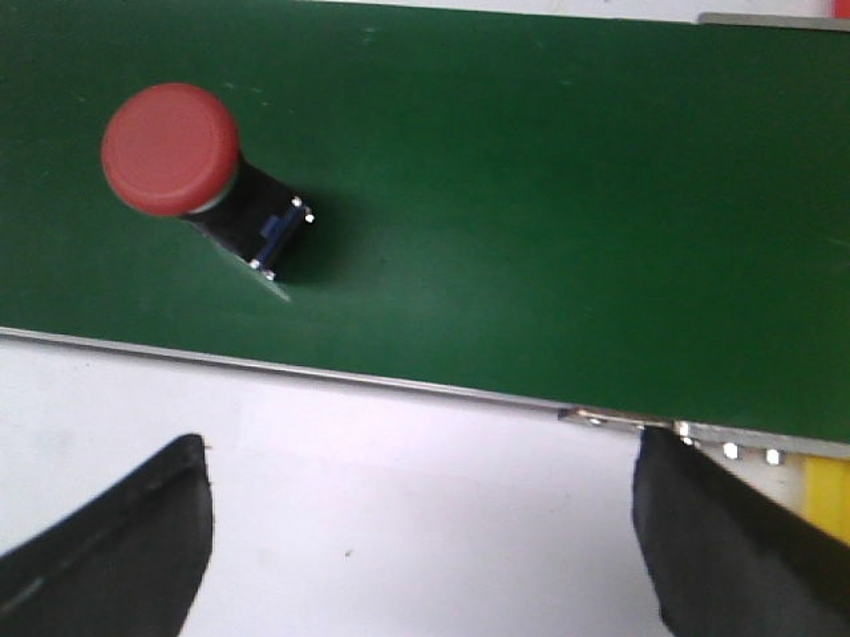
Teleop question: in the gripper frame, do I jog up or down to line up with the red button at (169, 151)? Up
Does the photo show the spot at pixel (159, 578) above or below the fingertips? Below
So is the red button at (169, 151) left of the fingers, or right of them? Left
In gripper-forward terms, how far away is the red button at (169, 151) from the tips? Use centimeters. Approx. 7.5 cm
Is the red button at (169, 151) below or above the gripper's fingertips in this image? Above
